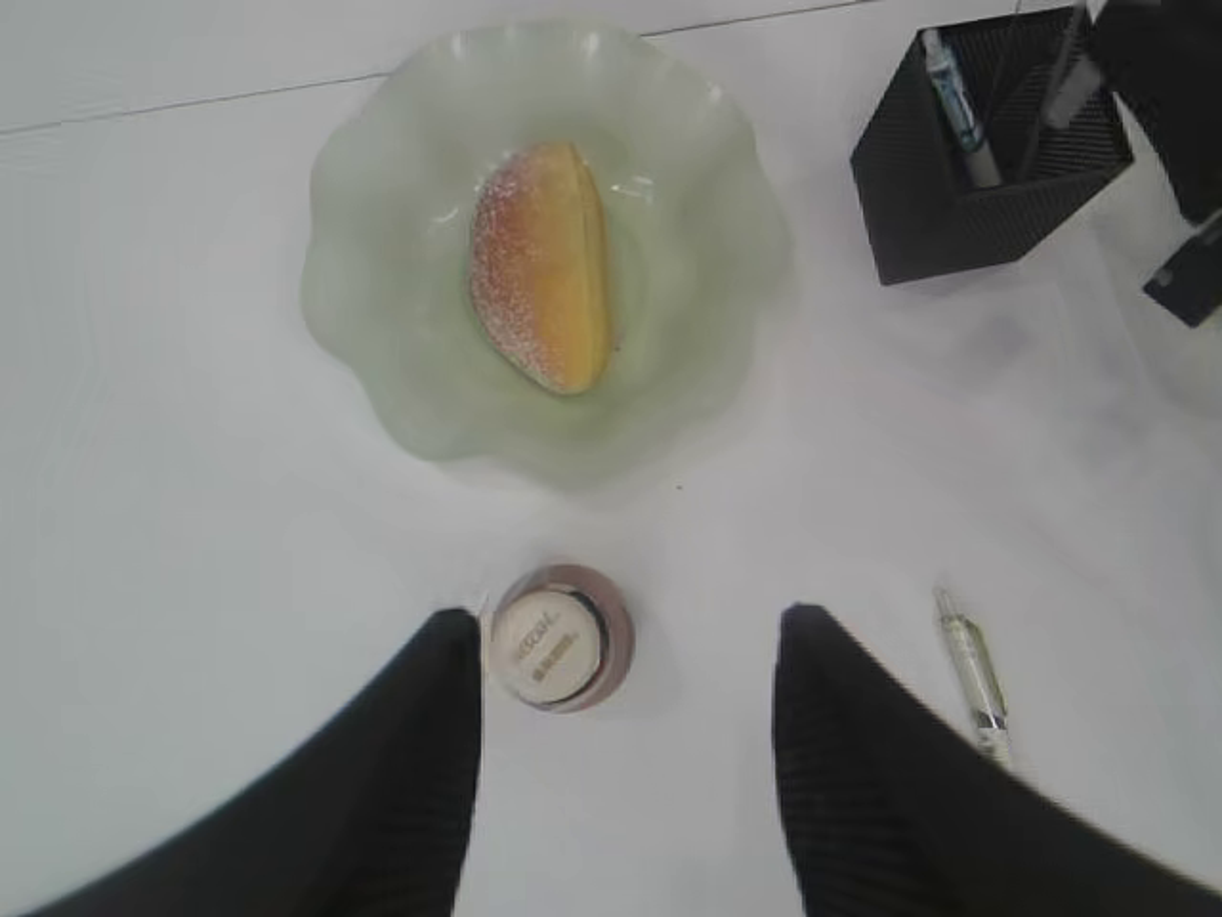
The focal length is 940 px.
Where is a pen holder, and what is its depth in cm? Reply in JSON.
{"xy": [930, 224], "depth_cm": 40.2}
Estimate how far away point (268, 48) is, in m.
0.503
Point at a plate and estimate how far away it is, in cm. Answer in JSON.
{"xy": [697, 237], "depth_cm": 46.0}
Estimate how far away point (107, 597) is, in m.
0.448
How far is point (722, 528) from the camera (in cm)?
45.1
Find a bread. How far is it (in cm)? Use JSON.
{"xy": [537, 230], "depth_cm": 41.1}
